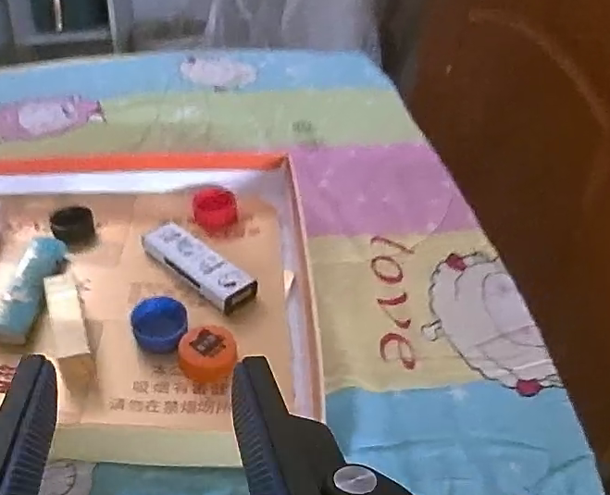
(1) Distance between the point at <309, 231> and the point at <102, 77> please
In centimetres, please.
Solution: Roughly 36.4 centimetres in a straight line.
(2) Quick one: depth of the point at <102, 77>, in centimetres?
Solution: 60.3 centimetres.
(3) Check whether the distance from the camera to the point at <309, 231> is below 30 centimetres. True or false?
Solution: False
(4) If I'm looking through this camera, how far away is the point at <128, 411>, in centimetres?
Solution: Estimated at 25.9 centimetres.
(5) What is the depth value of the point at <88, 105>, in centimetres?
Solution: Roughly 53.6 centimetres.
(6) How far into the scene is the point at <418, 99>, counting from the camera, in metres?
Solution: The point at <418, 99> sits about 1.161 metres away.
